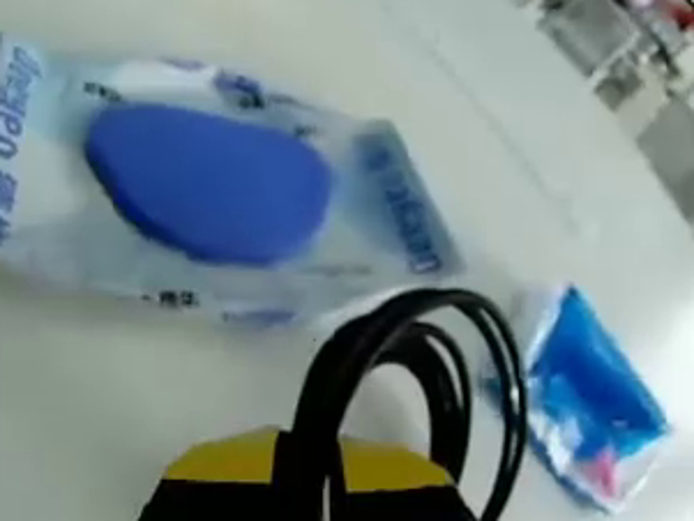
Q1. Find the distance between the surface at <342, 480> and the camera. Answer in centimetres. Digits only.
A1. 9.0

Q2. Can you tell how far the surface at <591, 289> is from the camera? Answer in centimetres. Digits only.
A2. 36.9

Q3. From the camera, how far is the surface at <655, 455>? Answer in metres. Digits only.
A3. 0.317

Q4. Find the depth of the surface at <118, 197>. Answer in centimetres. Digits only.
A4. 16.1

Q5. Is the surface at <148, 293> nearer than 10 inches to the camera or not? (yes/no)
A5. Yes

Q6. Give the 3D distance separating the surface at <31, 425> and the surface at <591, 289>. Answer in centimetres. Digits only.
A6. 38.7

